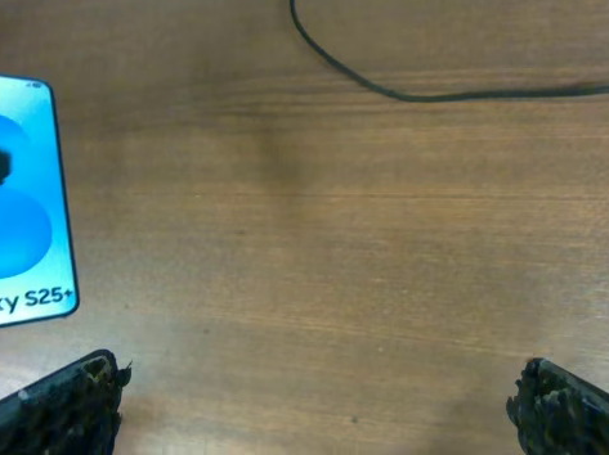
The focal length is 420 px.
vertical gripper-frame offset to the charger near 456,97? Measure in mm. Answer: up by 26 mm
